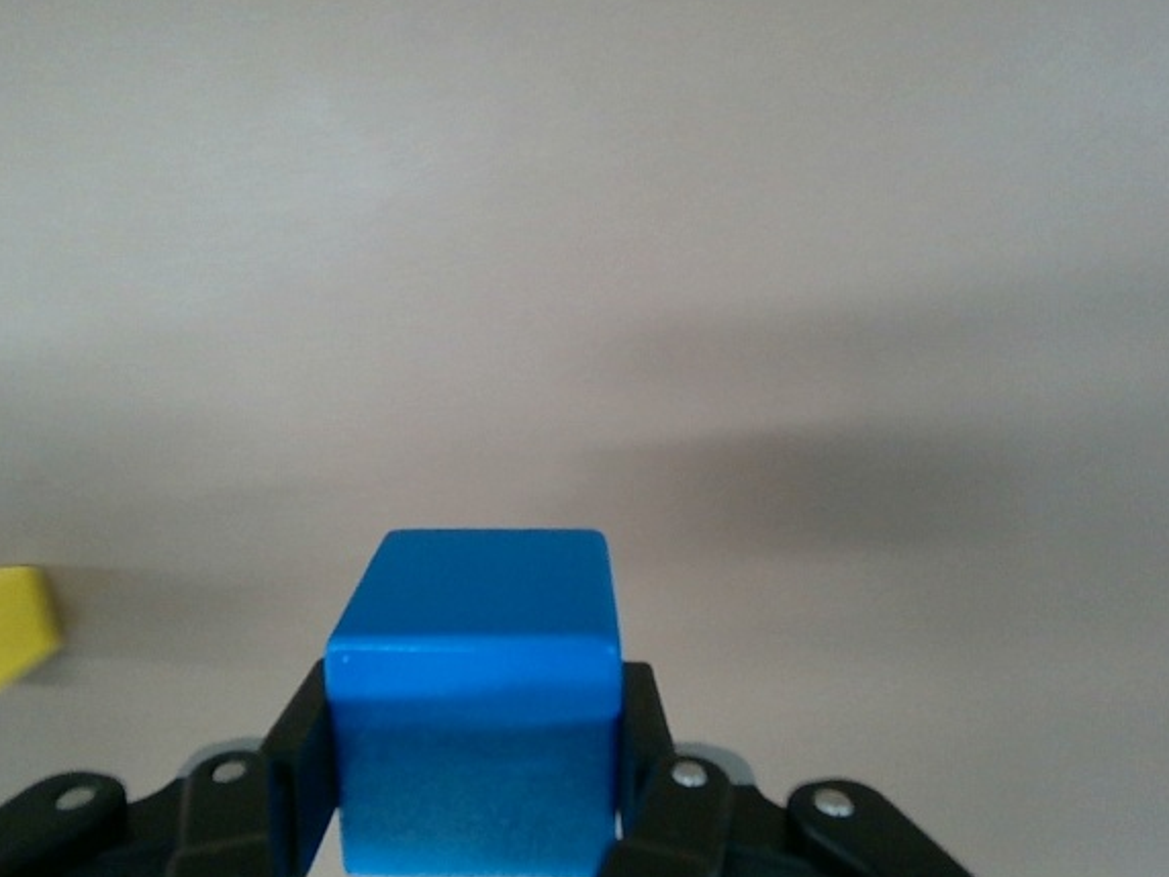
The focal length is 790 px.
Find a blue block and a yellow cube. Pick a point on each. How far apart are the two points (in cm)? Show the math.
Blue block: at (475, 651), depth ≈ 12.9 cm
Yellow cube: at (1, 608), depth ≈ 39.8 cm
Gap in the image plane ≈ 27.0 cm
Depth gap = 39.8 − 12.9 = 26.9 cm
Straight-line distance = √(gap in the image plane² + depth gap²) = √(27.0² + 26.9²) = 38.1 cm
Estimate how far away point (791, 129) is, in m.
0.340
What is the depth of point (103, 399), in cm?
39.9
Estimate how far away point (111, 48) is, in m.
0.360
